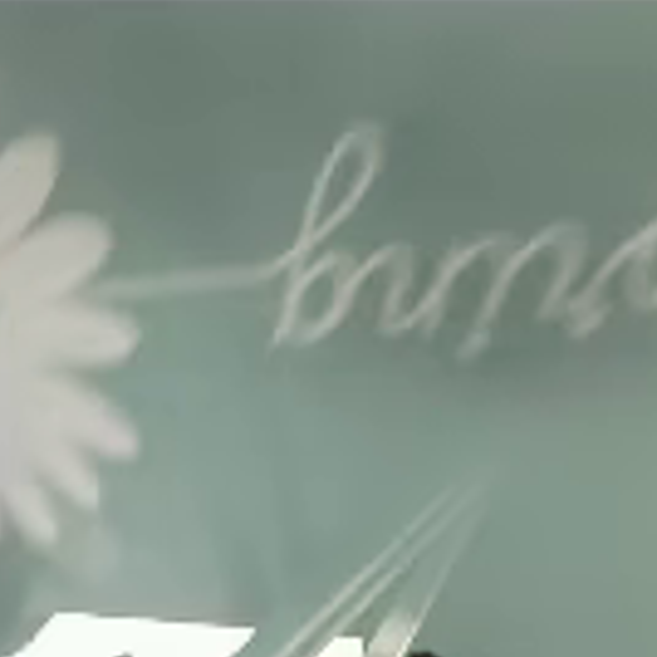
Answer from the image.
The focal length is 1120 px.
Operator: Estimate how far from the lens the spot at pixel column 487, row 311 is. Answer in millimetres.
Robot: I'd say 203 mm.
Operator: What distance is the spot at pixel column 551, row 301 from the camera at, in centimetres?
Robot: Approximately 19.7 cm.
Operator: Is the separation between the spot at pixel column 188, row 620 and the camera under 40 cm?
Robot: yes
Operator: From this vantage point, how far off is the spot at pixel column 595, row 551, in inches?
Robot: Looks like 8.1 in.
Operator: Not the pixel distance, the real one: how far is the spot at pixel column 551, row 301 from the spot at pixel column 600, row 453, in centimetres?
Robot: I get 2.9 cm.
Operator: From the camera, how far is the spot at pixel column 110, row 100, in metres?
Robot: Approximately 0.226 m.
